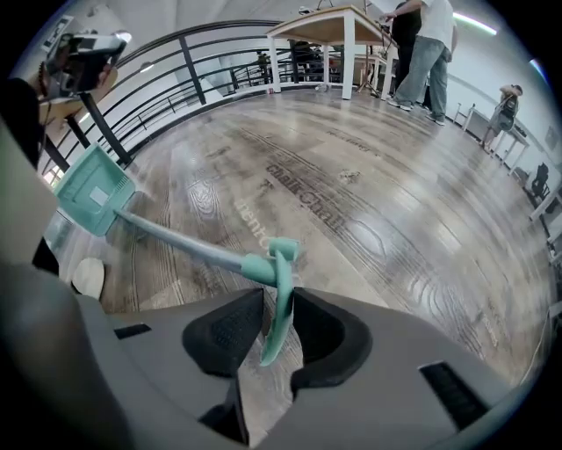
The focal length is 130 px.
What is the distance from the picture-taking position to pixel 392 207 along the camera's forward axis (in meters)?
0.177

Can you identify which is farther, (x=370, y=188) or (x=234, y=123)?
(x=234, y=123)

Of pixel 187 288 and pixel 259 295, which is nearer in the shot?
pixel 259 295

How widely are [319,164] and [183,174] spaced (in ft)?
1.138

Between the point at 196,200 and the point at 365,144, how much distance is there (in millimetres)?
439

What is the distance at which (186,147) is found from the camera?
0.440 m

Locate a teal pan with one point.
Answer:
[92, 190]

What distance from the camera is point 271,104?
2.344 ft

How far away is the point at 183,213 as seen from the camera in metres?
0.222

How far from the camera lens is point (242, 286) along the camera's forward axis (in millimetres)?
144

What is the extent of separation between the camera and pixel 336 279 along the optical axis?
13.5cm

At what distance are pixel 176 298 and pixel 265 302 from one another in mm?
123

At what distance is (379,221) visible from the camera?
0.552 feet

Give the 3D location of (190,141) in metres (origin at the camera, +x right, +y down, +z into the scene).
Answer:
(-0.398, -0.368, 0.479)

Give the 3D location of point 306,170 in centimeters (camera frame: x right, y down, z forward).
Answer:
(5.4, -10.0, 24.5)

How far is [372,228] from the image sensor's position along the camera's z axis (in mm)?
163

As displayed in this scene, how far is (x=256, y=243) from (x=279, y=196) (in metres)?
0.086

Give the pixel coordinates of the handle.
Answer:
(175,236)

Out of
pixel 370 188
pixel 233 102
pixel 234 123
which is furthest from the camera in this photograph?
pixel 233 102
